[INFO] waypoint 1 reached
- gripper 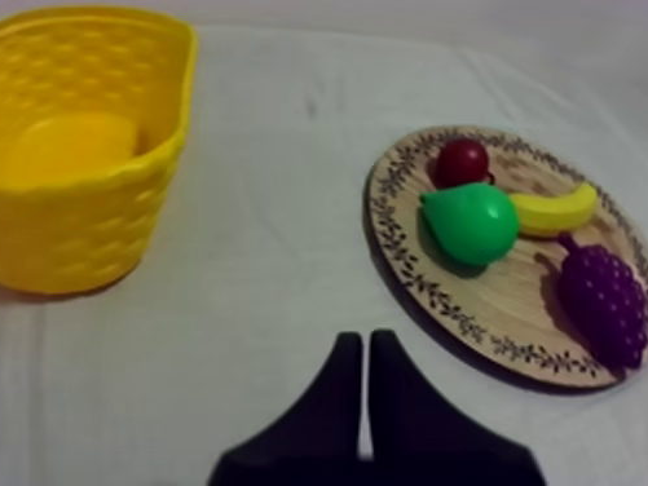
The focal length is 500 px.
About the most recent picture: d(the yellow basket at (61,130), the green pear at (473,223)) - 37.2 centimetres
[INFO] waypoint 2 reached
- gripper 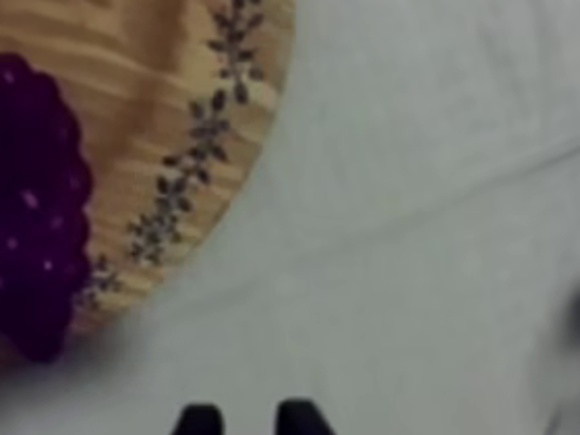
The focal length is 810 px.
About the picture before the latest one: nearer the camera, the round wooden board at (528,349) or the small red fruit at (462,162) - The round wooden board
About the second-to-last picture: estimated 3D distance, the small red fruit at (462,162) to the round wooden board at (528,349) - 18.7 centimetres
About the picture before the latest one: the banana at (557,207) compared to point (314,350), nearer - Point (314,350)
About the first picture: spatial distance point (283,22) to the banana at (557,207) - 43.2 centimetres
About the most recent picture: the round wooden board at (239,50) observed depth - 34.4 centimetres
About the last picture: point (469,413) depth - 40.9 centimetres
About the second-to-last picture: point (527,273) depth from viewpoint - 41.9 centimetres
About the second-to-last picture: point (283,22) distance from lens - 63.5 centimetres
